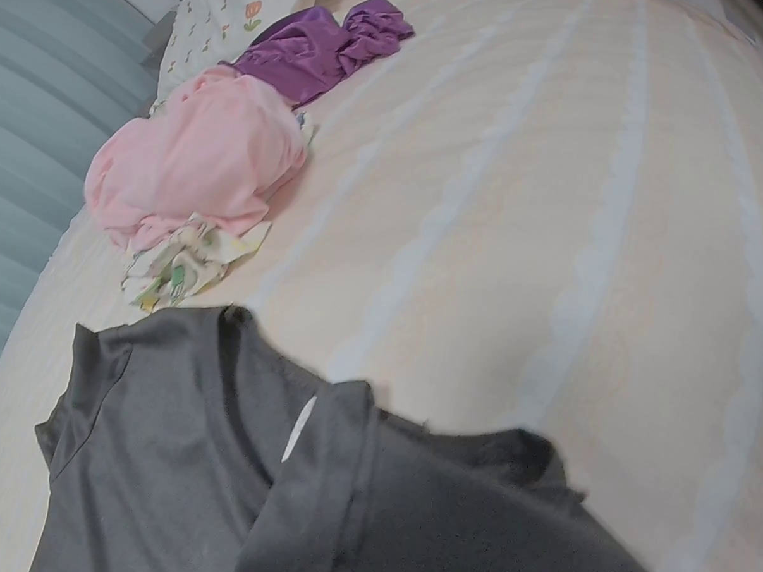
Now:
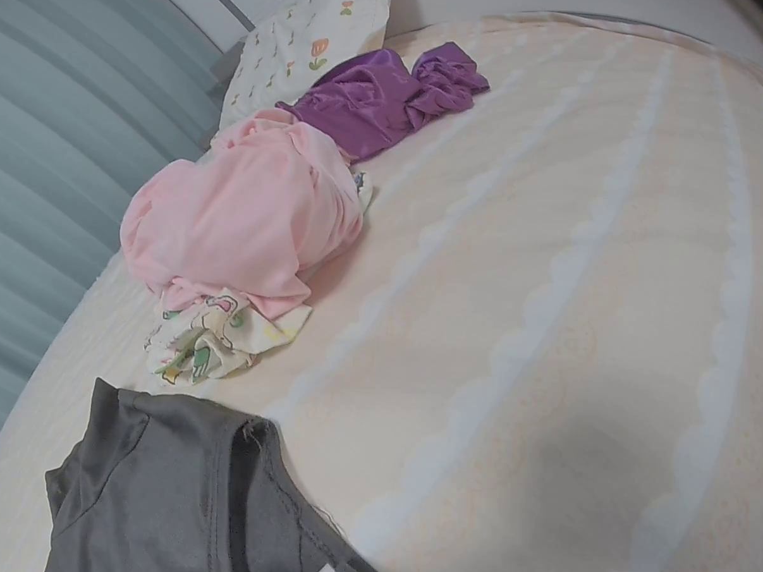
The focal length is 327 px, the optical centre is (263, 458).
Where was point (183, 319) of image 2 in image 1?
[156, 250]
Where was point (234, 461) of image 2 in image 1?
[221, 340]
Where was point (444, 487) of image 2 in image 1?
[396, 318]
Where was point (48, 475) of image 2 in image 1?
[38, 429]
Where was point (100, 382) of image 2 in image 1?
[79, 327]
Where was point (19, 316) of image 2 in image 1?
out of view
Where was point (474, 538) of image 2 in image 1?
[427, 346]
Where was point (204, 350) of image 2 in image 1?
[180, 269]
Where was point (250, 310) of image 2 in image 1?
[217, 231]
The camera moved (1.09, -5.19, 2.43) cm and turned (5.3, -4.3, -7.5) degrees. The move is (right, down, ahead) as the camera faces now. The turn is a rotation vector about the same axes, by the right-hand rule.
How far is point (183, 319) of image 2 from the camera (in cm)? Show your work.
Same point in image 1: (156, 250)
Lens distortion: too large to triangulate
Depth by eye ~ 22.2 cm
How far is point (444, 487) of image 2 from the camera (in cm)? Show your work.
Same point in image 1: (396, 318)
Lens distortion: too large to triangulate
Depth by eye ~ 11.0 cm
